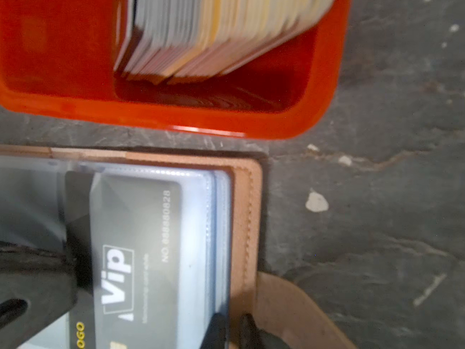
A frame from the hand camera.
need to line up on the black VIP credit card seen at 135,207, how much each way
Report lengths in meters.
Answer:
left 0.038, then up 0.037
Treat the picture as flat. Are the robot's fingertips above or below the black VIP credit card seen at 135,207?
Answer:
below
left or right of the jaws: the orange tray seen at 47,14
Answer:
left
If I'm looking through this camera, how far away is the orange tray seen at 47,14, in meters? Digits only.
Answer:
0.075
